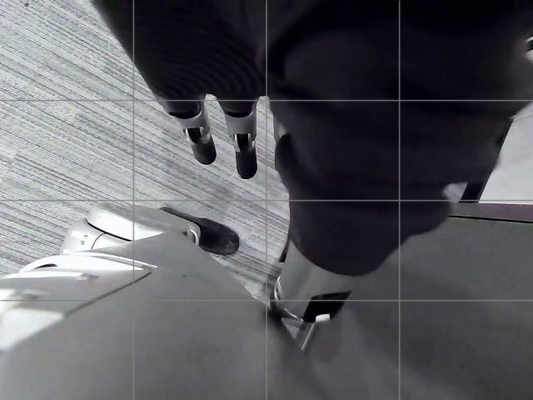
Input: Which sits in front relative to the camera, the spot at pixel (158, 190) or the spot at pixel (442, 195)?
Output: The spot at pixel (442, 195), I think.
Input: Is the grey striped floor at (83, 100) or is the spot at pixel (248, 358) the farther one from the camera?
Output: Probably the grey striped floor at (83, 100).
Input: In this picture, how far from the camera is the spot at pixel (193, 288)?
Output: 11.7 centimetres, roughly.
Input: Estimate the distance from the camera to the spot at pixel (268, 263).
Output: Roughly 61.1 centimetres.
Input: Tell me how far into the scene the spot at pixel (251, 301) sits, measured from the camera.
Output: Close to 13.4 centimetres.
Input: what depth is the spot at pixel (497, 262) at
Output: 21.5 centimetres or so.
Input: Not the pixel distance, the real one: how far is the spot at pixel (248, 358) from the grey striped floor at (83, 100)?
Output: Around 60.5 centimetres.
